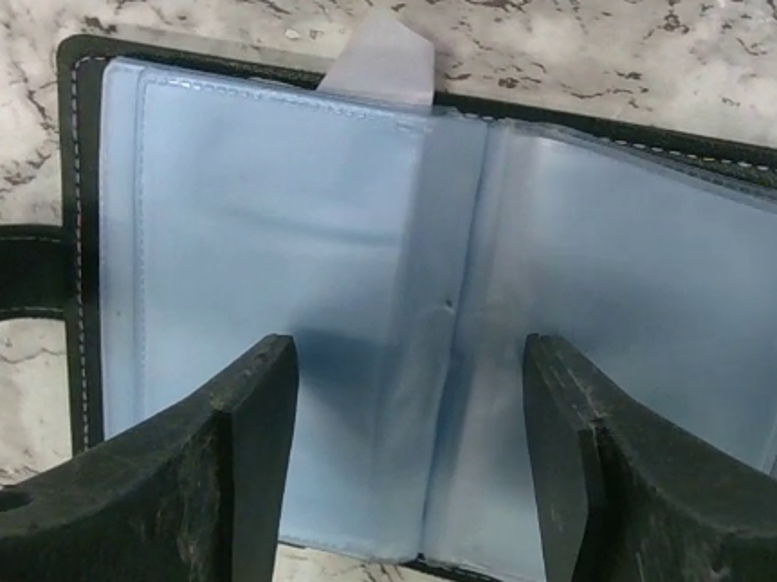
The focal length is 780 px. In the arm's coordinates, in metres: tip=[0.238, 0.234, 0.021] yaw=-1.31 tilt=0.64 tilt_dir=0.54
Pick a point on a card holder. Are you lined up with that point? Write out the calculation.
Card holder: pixel (471, 287)
Spot straight below the gripper: (413, 349)
Error right in the image ≈ 0.012 m
Error up in the image ≈ 0.012 m
Image right, in the arm's axes = (cos(yaw), sin(yaw)) = (cos(-1.31), sin(-1.31)) = (0.258, -0.966)
Image up, in the arm's axes = (-sin(yaw), cos(yaw)) = (0.966, 0.258)
Move = error right * image right + error up * image up = 0.012 * (0.258, -0.966) + 0.012 * (0.966, 0.258) = (0.015, -0.008) m
Goal = tip + move = (0.238, 0.234) + (0.015, -0.008) = (0.253, 0.226) m
Length of the move = sqrt(0.015^2 + (-0.008)^2) = 0.017 m
Lined up (within 0.02 m)? 0.017 < 0.02, so yes
